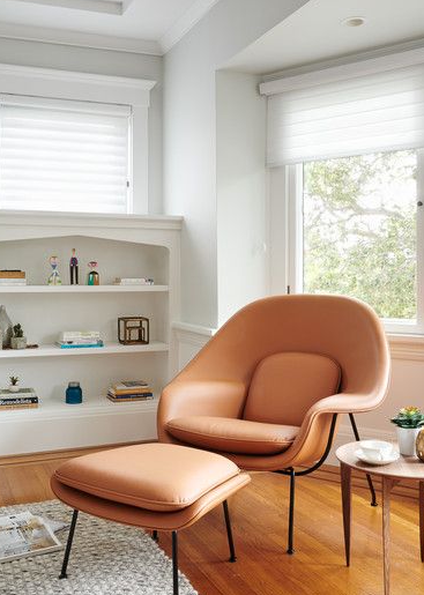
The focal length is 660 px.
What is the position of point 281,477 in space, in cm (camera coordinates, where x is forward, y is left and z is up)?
(341, -35, -92)

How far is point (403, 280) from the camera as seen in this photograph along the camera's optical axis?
3494mm

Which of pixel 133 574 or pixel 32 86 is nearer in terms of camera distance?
pixel 133 574

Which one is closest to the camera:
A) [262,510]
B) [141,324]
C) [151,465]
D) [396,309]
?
[151,465]

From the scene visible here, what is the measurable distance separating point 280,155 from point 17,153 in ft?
5.44

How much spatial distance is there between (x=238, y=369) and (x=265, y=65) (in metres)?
1.77

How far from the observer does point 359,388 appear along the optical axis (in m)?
2.71

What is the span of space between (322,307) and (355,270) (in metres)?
0.74

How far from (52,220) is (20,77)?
0.98m

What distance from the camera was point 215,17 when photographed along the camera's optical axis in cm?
373

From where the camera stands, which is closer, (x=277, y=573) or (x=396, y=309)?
(x=277, y=573)

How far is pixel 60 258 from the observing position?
13.9ft

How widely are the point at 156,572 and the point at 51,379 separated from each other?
2.14 m

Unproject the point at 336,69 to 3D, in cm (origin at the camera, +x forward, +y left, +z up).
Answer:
(357, -67, 123)

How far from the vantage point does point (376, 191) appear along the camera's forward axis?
3594 millimetres

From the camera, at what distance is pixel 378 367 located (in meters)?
2.73

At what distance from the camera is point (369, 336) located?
284cm

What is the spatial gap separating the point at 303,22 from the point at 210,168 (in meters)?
1.01

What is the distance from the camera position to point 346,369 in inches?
114

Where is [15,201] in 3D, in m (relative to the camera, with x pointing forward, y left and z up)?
(4.14, 1.24, 0.61)

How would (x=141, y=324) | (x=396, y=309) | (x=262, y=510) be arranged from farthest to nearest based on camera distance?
1. (x=141, y=324)
2. (x=396, y=309)
3. (x=262, y=510)

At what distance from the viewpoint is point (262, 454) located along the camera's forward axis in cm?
254

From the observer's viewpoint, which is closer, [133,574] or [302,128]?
[133,574]
